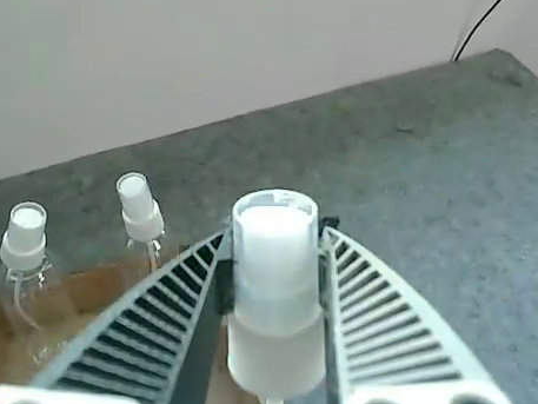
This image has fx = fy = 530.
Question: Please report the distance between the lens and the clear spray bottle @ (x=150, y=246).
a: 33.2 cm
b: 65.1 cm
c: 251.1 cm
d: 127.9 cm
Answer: a

